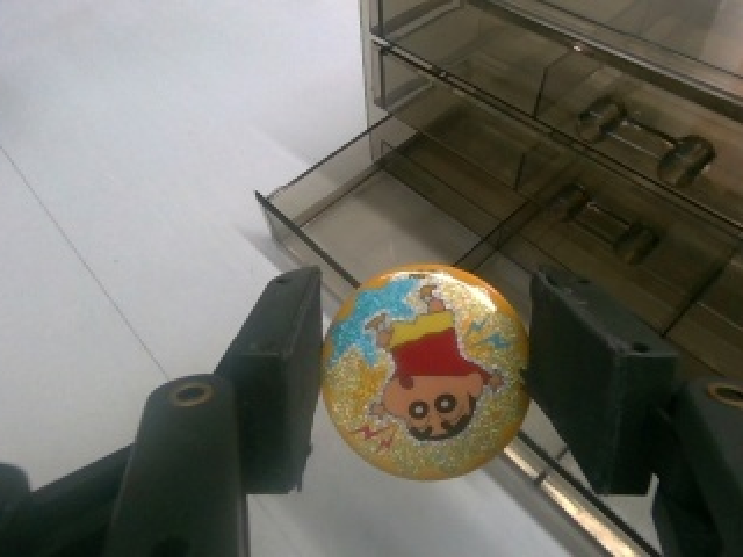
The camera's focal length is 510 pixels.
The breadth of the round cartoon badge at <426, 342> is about 3.5 cm.
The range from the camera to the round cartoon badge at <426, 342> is 8.7 cm.
